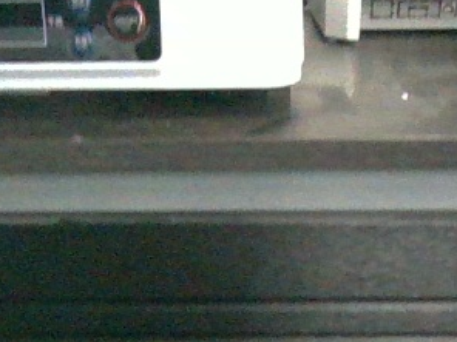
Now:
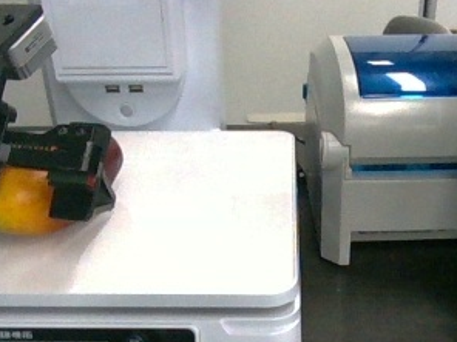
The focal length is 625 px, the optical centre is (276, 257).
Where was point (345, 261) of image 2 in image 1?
[354, 33]
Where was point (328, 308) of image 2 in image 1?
[336, 66]
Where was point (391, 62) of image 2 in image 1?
out of view
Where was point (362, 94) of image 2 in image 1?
out of view
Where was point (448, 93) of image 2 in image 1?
out of view
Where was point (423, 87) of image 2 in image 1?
out of view
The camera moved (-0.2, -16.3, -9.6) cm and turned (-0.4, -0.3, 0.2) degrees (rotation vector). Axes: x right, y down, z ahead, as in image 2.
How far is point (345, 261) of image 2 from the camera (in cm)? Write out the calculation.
Same point in image 1: (354, 33)
Lens distortion: small
With the camera's turn undone = (354, 33) rotated by (0.4, 0.3, -0.2) degrees = (357, 28)
Shift in y = 28 − 261 = -233 px
Pixels from centre = 28 − 257 = -229 px
Depth = (focal length × move down − pixels from centre × move ahead) / shift = (625 × (-16.3) − (-229) × (-9.6)) / (-233) = (-10187.5 − 2198.4) / (-233) = -12385.9 / (-233) = 53.2 cm
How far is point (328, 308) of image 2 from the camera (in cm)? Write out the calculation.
Same point in image 1: (336, 66)
Lens distortion: small
With the camera's turn undone = (336, 66) rotated by (0.4, 0.3, -0.2) degrees = (339, 61)
Shift in y = 61 − 308 = -247 px
Pixels from centre = 61 − 257 = -196 px
Depth = (focal length × move down − pixels from centre × move ahead) / shift = (625 × (-16.3) − (-196) × (-9.6)) / (-247) = (-10187.5 − 1881.6) / (-247) = -12069.1 / (-247) = 48.9 cm
